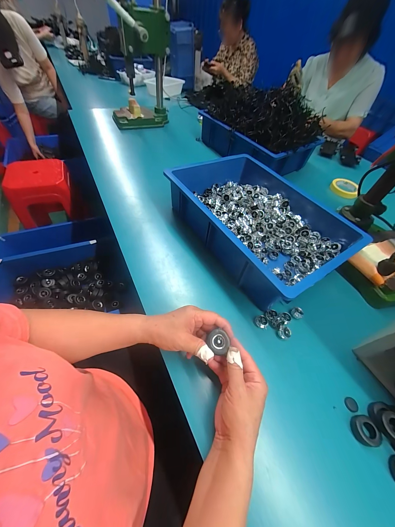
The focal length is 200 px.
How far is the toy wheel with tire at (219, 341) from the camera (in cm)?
31.0
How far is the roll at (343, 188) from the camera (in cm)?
80.5
